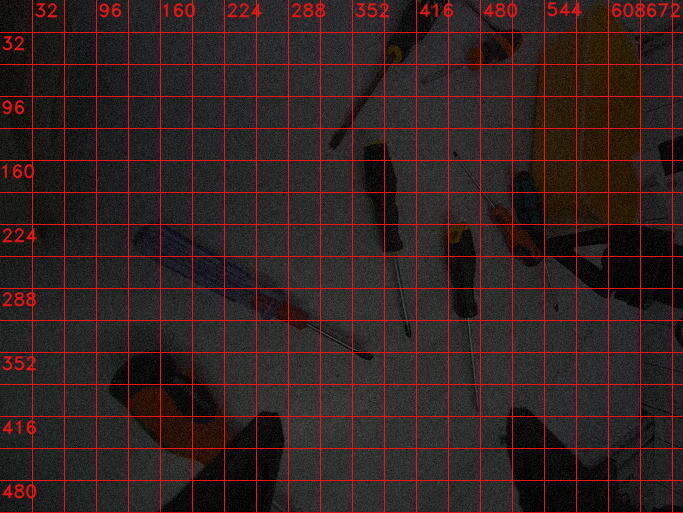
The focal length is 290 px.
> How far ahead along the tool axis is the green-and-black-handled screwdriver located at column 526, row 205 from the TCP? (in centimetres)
The green-and-black-handled screwdriver located at column 526, row 205 is 25.2 cm ahead.
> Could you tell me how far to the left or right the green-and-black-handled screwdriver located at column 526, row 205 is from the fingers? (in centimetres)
Just about 16.2 cm to the right.
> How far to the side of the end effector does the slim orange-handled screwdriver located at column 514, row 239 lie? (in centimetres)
For the slim orange-handled screwdriver located at column 514, row 239: 14.7 cm to the right.
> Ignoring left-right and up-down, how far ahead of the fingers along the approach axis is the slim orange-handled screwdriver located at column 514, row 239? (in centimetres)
23.3 cm ahead.
